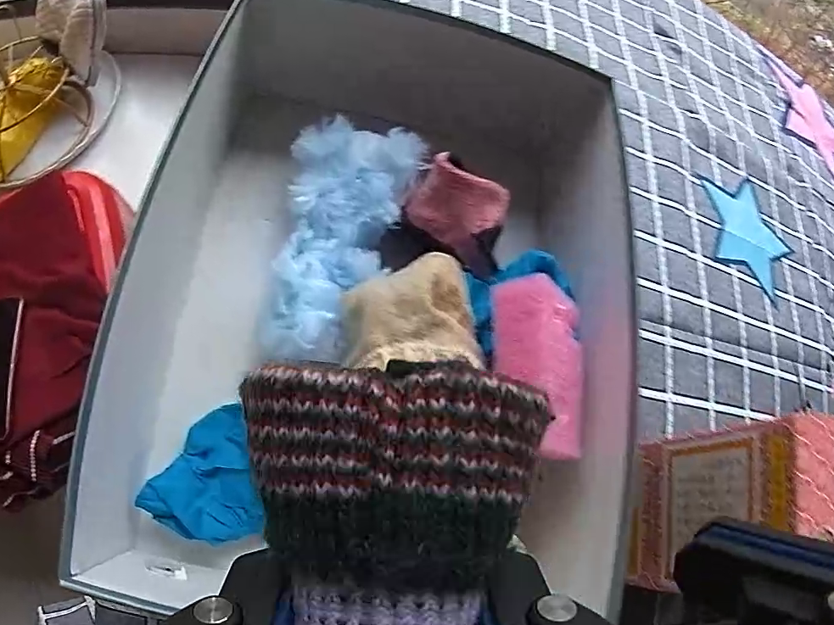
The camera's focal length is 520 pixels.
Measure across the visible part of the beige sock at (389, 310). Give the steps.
Actual size ≈ 5.4 cm
Edges: (342, 311), (470, 310)
Apparent size = sqrt((470 - 342)^2 + (311 - 310)^2) = 128 px
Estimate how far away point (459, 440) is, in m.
0.073
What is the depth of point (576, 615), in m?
0.075
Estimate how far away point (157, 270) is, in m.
0.196
